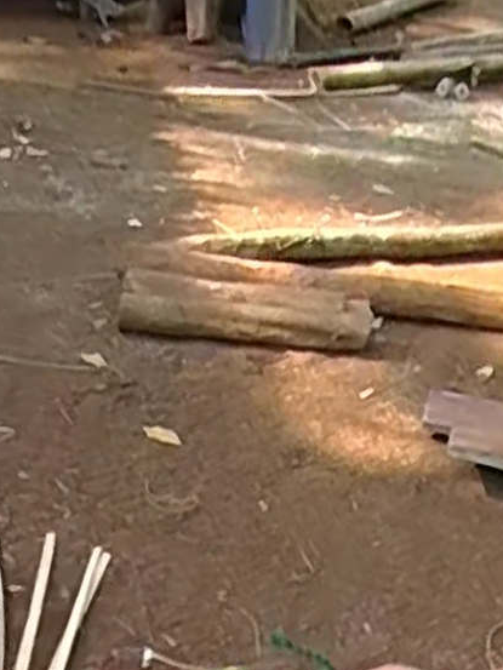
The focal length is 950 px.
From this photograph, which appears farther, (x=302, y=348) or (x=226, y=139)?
(x=226, y=139)

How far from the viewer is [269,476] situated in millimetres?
1450

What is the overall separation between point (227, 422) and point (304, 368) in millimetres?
279

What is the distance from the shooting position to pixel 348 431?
5.227 feet

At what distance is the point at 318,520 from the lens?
137.0 centimetres

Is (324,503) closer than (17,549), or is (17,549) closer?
(17,549)

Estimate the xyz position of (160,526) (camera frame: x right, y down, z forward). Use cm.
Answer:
(-12.8, 27.0, 132.3)

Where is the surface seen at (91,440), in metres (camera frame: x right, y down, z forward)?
(-0.252, 0.167, 1.489)

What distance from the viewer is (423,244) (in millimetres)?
2266

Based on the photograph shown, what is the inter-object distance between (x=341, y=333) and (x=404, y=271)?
1.036ft

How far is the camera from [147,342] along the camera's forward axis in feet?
5.951

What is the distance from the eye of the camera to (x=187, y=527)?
132.9 centimetres

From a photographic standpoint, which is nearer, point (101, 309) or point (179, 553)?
point (179, 553)

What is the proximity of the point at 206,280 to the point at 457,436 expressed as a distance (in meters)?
0.646

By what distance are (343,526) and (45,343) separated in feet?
2.469

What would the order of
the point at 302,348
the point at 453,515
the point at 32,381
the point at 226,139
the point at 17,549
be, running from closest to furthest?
the point at 17,549, the point at 453,515, the point at 32,381, the point at 302,348, the point at 226,139

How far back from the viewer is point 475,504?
1.430m

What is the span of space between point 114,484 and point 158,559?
170mm

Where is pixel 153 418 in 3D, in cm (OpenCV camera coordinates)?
(-16.4, 14.0, 158.0)

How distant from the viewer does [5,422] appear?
1531mm

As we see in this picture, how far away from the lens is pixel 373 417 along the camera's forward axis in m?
1.647

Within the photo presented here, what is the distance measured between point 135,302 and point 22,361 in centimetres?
24.4

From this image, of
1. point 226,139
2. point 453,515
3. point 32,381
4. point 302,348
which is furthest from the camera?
point 226,139
